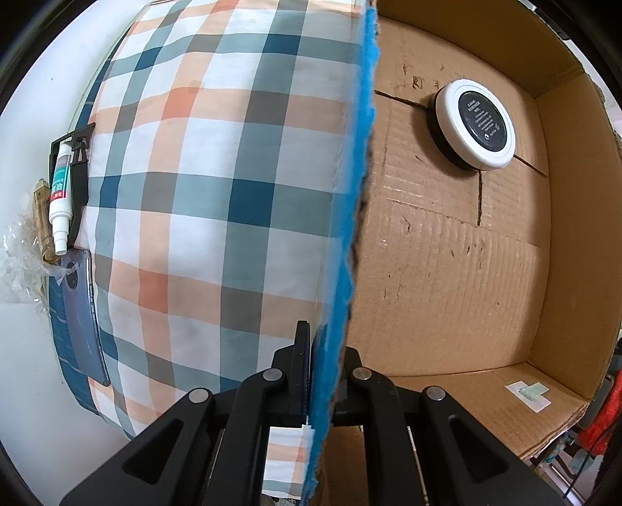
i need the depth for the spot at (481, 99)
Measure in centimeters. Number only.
11.3
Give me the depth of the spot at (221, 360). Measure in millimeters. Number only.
160
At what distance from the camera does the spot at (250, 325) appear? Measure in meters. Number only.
0.158
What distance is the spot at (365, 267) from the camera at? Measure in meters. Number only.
0.150
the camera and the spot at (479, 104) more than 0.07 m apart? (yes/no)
Yes.
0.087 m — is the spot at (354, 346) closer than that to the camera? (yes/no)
No.
